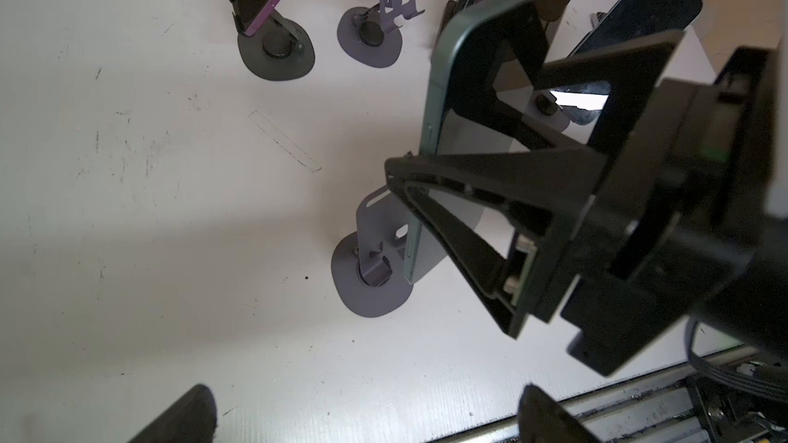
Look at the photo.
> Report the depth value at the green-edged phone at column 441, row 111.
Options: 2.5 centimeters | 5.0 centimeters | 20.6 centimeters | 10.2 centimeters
10.2 centimeters
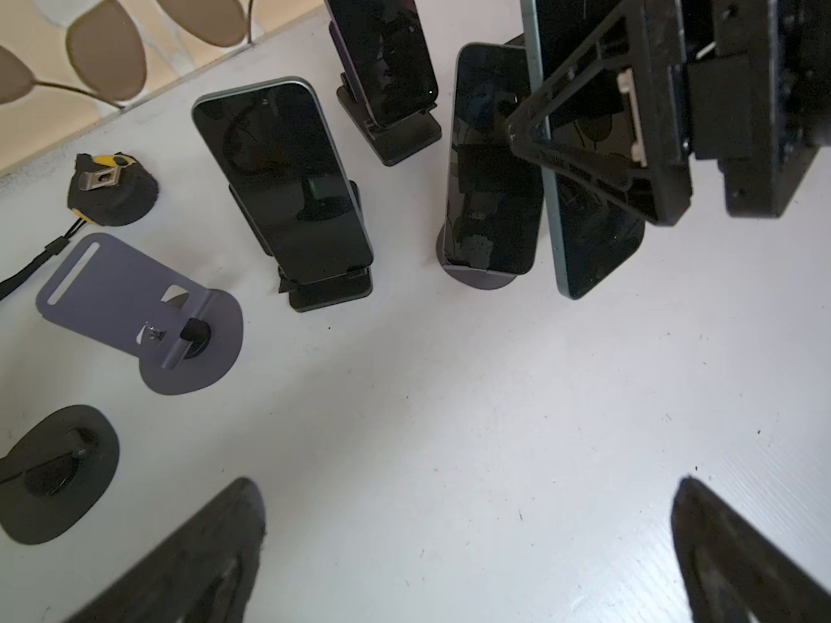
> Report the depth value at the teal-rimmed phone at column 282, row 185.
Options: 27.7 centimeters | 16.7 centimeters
27.7 centimeters
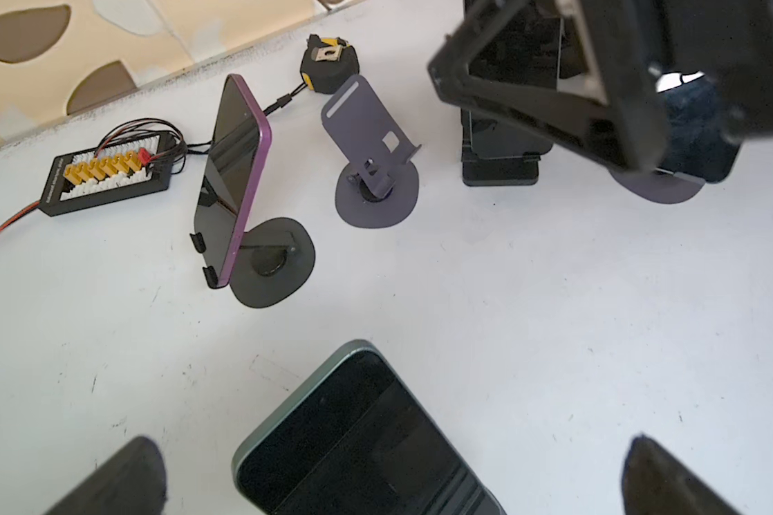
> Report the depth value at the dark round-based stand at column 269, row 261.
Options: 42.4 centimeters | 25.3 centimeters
42.4 centimeters
